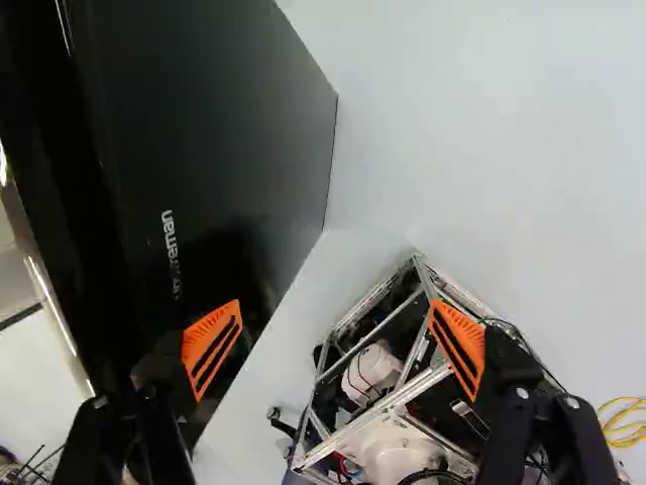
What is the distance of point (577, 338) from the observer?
3.059 ft

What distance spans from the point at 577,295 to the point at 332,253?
924 millimetres

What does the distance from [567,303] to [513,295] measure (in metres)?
0.202

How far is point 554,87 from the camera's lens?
2.176 ft

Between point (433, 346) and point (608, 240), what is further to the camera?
point (608, 240)

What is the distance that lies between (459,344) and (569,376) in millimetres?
1353

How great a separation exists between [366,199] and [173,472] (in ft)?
2.768

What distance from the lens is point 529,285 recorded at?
883 millimetres

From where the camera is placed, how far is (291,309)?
1099 mm

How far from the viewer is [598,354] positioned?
94.4 cm

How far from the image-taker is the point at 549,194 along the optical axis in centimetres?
76.5

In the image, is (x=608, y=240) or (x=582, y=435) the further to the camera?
(x=608, y=240)

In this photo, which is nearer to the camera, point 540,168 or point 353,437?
point 353,437

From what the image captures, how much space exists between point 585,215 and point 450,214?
42.5 centimetres

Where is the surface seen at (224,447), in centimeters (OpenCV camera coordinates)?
(-76.2, 136.7, 167.4)

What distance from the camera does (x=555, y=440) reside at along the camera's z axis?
9.9cm

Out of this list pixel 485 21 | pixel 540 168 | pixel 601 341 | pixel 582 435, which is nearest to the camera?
pixel 582 435

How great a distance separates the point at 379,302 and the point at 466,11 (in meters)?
0.924

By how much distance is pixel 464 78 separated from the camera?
689 mm

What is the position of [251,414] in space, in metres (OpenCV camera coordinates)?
(-0.493, 0.984, 1.458)

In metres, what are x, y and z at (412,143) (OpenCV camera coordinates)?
(0.255, -0.349, 0.772)

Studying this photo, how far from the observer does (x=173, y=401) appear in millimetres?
109

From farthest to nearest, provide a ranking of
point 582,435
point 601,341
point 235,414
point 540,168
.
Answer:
point 235,414, point 601,341, point 540,168, point 582,435
